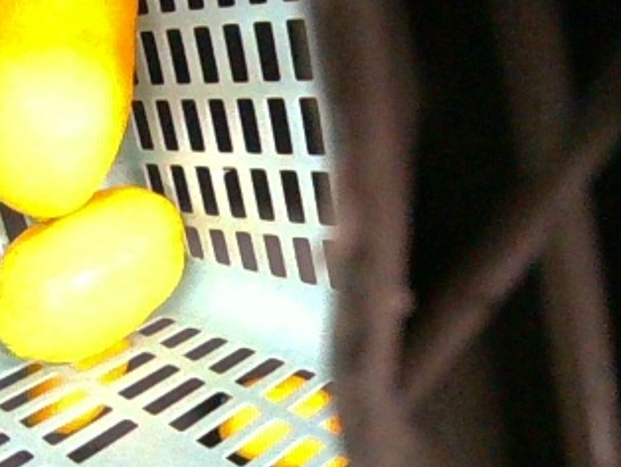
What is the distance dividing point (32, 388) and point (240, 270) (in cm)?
9.1

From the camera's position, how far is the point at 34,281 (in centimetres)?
29.7

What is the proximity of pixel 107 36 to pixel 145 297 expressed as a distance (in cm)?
10.1

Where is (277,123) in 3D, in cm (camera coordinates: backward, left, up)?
(-29.5, 1.1, 4.0)

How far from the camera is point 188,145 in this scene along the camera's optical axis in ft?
1.08

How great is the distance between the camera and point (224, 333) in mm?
333

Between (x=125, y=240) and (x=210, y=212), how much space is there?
3.8 centimetres

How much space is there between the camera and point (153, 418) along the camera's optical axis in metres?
0.29

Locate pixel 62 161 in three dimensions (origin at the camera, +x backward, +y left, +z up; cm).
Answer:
(-28.1, 8.3, 2.4)

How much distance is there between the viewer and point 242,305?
1.105 ft

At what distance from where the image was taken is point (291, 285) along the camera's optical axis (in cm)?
31.8

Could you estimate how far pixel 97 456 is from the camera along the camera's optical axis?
27.2 centimetres

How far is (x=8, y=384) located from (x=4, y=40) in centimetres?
13.8

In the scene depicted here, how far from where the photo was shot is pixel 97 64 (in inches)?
10.99

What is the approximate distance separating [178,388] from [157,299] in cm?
4.3

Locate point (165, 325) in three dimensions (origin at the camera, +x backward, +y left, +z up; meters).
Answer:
(-0.345, 0.060, -0.039)

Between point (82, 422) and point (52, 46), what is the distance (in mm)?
129

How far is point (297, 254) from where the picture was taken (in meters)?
0.31
